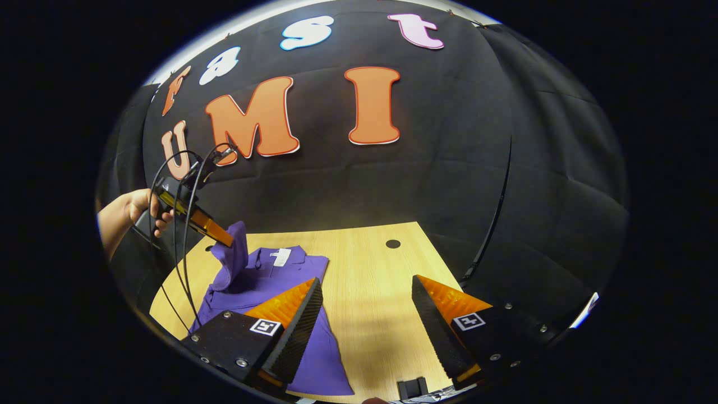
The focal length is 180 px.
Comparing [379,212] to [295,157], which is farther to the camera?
[379,212]

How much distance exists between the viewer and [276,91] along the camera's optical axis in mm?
384

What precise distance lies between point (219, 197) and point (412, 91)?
0.85 metres

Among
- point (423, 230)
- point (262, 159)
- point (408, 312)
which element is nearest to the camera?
point (408, 312)

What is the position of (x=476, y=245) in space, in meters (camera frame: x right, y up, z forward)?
(0.561, -0.208, 0.724)

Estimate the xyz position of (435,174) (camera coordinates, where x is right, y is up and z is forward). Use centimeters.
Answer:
(27.7, 13.7, 61.2)

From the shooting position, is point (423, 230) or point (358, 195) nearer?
point (358, 195)

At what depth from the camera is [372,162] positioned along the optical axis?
1.889ft

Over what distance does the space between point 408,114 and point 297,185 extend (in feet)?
1.50

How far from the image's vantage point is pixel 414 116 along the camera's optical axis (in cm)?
48.4

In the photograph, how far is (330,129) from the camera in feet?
1.61

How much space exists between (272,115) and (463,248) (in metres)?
0.98

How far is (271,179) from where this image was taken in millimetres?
574

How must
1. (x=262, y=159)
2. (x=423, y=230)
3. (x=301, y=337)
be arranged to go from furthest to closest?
(x=423, y=230)
(x=262, y=159)
(x=301, y=337)

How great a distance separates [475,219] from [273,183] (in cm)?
83.0

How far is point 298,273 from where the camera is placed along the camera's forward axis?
49.7 cm

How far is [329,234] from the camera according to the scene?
0.73 meters

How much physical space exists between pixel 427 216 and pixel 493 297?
648 millimetres

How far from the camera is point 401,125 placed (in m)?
0.50

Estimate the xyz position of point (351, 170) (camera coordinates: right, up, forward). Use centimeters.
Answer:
(-2.6, 13.9, 58.7)

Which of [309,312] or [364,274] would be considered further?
[364,274]

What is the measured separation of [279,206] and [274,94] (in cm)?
46.0

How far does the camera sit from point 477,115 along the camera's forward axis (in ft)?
1.50
